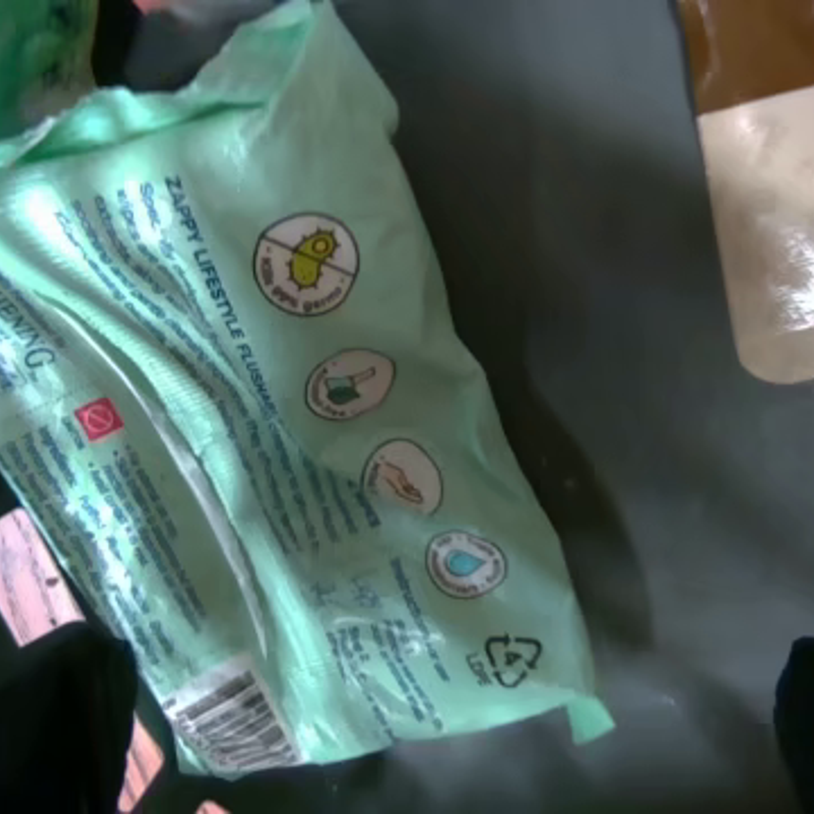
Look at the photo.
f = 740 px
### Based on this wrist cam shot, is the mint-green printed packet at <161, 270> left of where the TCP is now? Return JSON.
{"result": true}

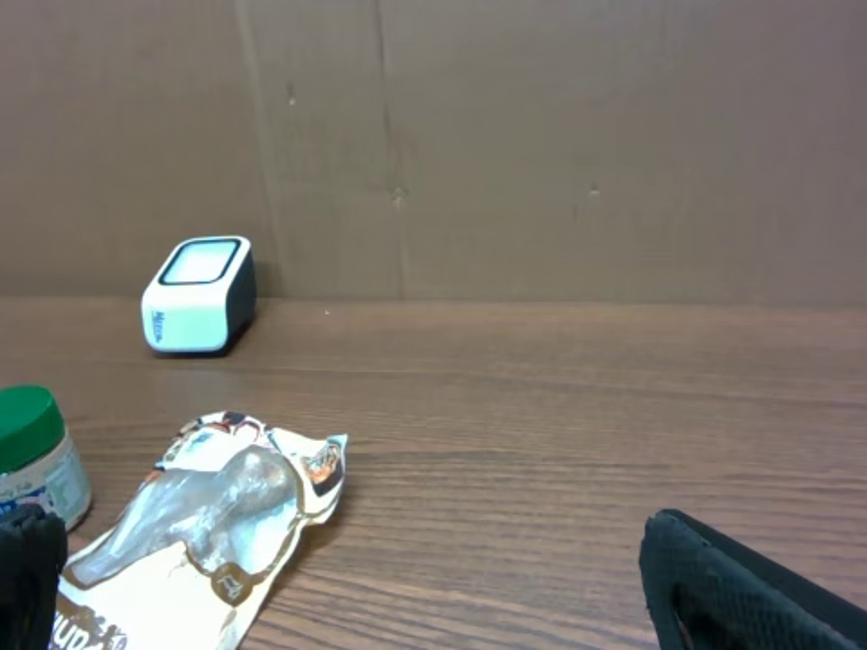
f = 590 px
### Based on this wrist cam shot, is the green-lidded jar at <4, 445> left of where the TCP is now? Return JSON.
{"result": true}

